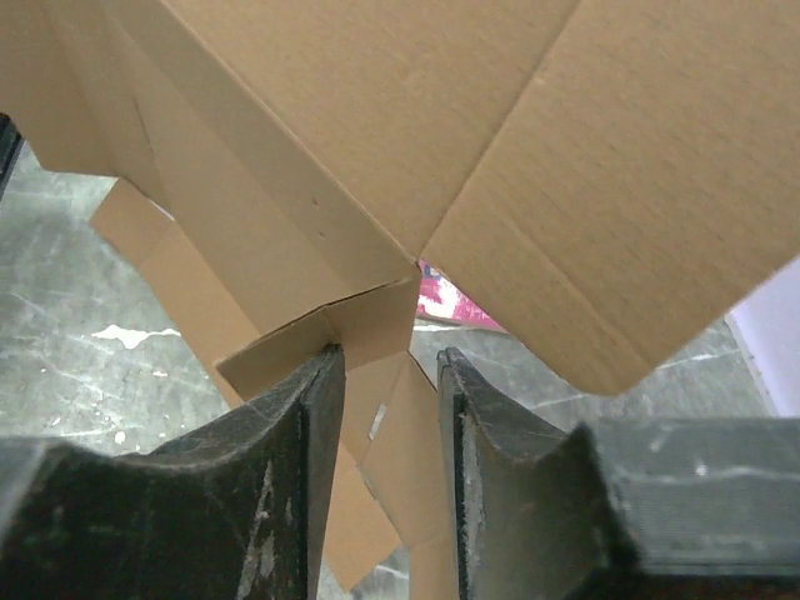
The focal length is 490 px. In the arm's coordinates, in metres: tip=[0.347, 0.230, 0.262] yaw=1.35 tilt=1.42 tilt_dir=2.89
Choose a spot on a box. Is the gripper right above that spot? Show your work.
Box: at (588, 161)
Spot straight below the gripper: (343, 489)
Gap right in the image ≈ 0.024 m
Gap up in the image ≈ 0.011 m
Image right, in the arm's axes = (cos(yaw), sin(yaw)) = (cos(1.35), sin(1.35)) = (0.219, 0.976)
Image up, in the arm's axes = (-sin(yaw), cos(yaw)) = (-0.976, 0.219)
Move = gap right × image right + gap up × image up = 0.024 × (0.219, 0.976) + 0.011 × (-0.976, 0.219) = (-0.005, 0.026) m
Target = tip + move = (0.347, 0.230) + (-0.005, 0.026) = (0.342, 0.256) m
Distance to move = √((-0.005)² + 0.026²) = 0.026 m
Lined up (within 0.02 m)? 0.026 ≥ 0.02, so no
